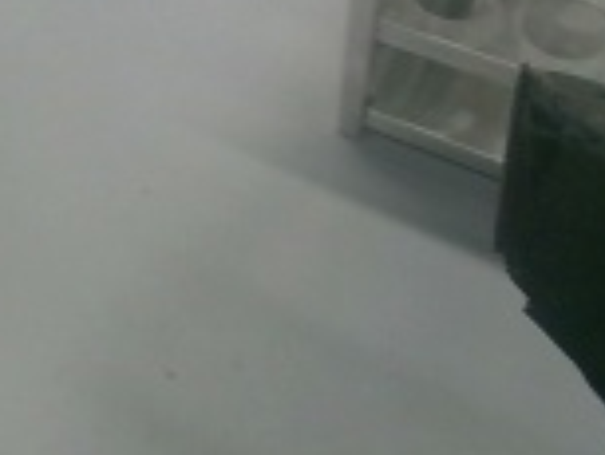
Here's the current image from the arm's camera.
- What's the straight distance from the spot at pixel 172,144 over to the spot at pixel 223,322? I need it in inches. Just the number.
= 2
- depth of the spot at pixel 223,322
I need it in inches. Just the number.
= 8
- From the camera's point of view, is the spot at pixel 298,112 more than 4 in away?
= yes
